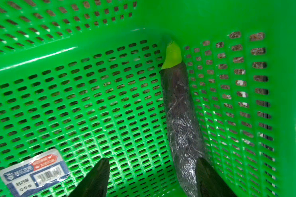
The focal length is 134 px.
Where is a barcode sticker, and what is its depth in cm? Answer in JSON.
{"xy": [33, 171], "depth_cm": 13.5}
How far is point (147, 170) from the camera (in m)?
0.165
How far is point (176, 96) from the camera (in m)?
0.134
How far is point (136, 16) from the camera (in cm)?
12.4
